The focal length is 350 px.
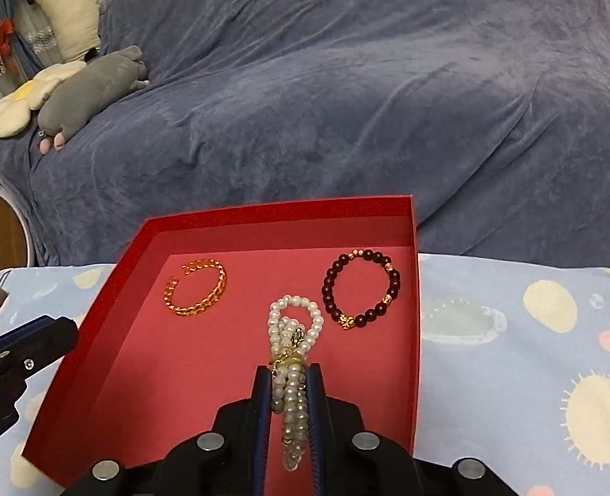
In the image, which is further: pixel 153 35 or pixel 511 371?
pixel 153 35

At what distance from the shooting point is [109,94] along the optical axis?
0.926 meters

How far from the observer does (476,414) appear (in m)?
0.165

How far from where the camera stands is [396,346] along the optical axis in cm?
20.9

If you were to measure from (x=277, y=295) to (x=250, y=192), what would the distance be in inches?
19.59

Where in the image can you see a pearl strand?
(294, 336)

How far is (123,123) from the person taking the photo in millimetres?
776

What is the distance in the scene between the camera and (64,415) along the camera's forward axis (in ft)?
0.616

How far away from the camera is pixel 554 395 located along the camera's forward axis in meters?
0.158

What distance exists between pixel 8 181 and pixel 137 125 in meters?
0.615

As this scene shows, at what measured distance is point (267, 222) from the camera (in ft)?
0.920

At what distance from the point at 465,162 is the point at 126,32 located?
1.346 metres

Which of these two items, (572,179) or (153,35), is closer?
(572,179)

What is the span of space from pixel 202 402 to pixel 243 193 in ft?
1.872

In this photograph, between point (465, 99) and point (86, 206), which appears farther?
point (86, 206)

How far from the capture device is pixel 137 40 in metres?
1.081

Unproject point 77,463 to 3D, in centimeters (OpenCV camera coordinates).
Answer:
(-17.4, 16.0, 18.2)

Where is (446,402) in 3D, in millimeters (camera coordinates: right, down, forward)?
(84, 88, 176)
